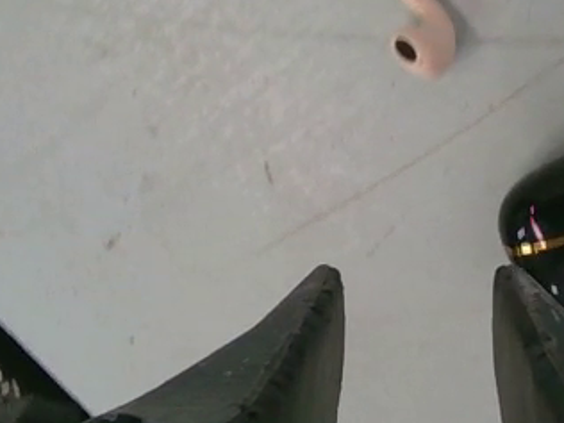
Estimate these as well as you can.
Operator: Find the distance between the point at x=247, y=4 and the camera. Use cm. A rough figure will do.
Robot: 21 cm
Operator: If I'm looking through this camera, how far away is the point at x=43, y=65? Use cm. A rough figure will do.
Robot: 23 cm
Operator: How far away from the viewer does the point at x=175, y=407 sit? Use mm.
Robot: 86 mm
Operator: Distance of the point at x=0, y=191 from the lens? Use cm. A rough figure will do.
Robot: 26 cm
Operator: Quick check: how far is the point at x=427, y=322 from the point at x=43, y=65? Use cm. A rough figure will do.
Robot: 14 cm
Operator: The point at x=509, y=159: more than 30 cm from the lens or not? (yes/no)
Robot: no
